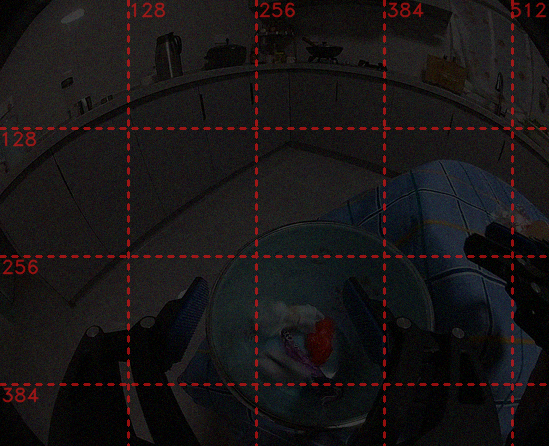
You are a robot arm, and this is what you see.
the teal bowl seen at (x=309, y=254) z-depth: 28.5 centimeters
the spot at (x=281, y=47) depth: 165.7 centimeters
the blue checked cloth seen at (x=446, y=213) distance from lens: 23.0 centimeters
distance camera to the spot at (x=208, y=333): 15.9 centimeters
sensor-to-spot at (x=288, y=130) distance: 171.4 centimeters
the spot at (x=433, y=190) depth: 27.2 centimeters
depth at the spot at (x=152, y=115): 76.7 centimeters
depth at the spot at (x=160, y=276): 91.1 centimeters
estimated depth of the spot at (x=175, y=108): 85.0 centimeters
